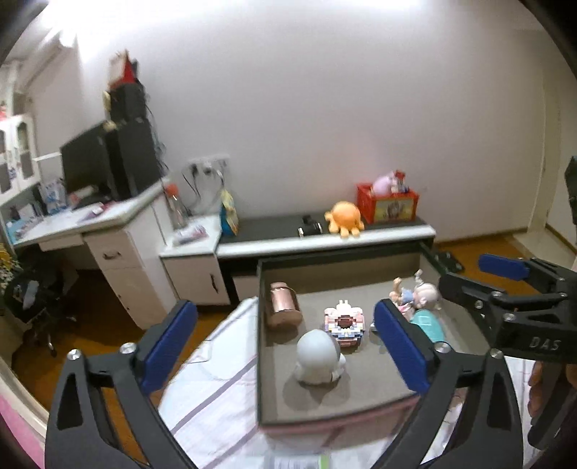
estimated depth of point <244, 90> - 96cm
estimated depth of point <369, 144> - 114cm
estimated depth of point <233, 235> - 114cm
estimated depth of point <157, 228> - 98cm
estimated depth of point <101, 276> - 149cm
estimated depth of point <194, 272> - 102cm
point <131, 206> z-depth - 78cm
